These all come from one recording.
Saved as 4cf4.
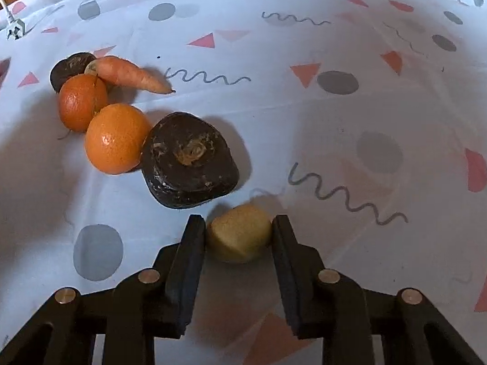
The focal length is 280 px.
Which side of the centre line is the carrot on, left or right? left
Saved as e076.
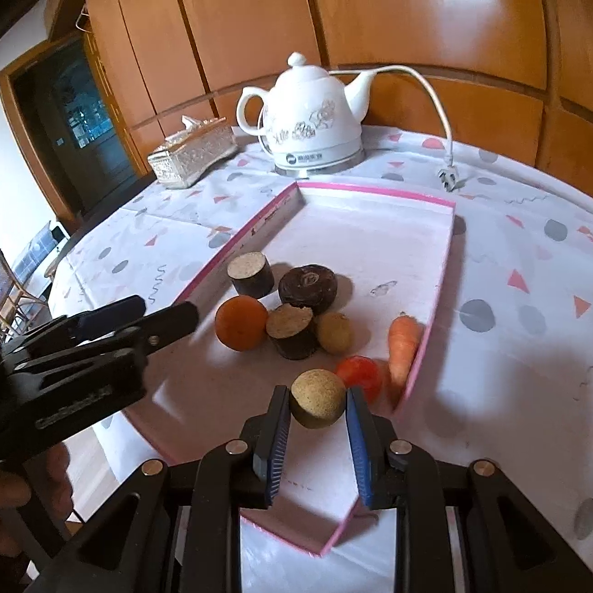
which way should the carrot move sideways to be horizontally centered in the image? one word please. left
